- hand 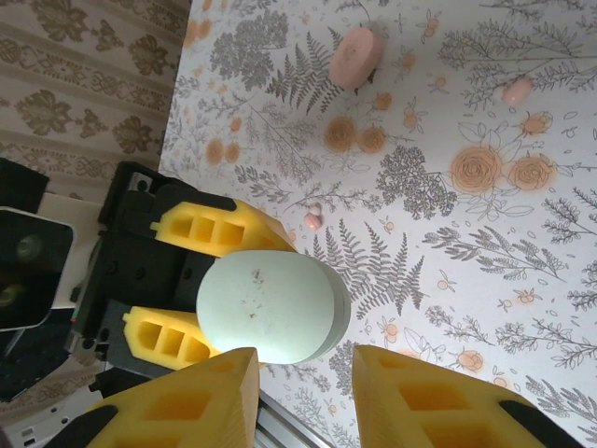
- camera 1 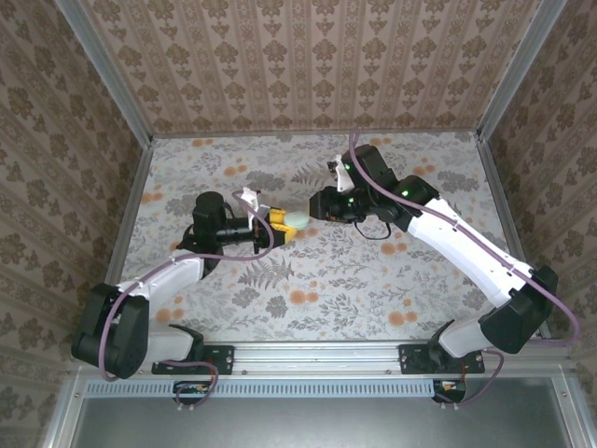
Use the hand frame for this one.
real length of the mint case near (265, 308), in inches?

Maybe 2.3 in.

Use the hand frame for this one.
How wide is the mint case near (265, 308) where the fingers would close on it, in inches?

Looks like 1.6 in.

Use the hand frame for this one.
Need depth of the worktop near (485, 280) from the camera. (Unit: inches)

It's about 11.9 in away.

